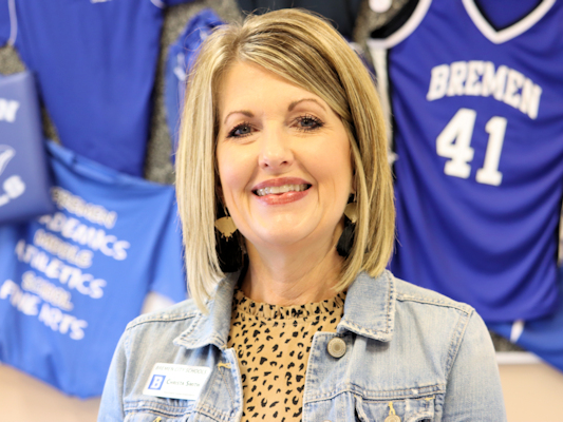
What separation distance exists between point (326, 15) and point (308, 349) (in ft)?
5.11

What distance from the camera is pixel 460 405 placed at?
0.92 m

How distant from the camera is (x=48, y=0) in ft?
8.06

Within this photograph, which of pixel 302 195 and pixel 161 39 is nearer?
pixel 302 195

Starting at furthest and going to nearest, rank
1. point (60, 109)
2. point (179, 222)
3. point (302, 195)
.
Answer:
point (60, 109), point (179, 222), point (302, 195)

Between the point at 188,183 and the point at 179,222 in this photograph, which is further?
the point at 179,222

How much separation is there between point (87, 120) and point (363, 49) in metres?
1.28

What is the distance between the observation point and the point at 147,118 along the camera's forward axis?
2.41 metres

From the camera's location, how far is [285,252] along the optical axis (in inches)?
41.4

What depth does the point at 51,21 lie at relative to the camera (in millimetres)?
2460

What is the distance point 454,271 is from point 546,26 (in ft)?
3.38

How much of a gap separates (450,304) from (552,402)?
1542 mm

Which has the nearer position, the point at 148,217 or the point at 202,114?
the point at 202,114

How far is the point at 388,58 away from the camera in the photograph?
221cm

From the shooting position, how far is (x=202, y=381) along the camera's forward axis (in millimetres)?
1047

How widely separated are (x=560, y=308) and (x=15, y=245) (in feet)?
7.95

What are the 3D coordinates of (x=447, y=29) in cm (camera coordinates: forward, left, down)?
(216, -67, -73)

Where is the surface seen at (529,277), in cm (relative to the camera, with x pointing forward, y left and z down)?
(213, -98, 27)

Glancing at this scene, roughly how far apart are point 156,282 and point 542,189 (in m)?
1.64

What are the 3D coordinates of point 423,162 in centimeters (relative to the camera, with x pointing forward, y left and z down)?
(217, -57, -19)

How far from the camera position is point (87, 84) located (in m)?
2.43

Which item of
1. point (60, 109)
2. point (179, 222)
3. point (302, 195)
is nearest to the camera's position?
point (302, 195)

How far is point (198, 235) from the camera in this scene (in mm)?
1165
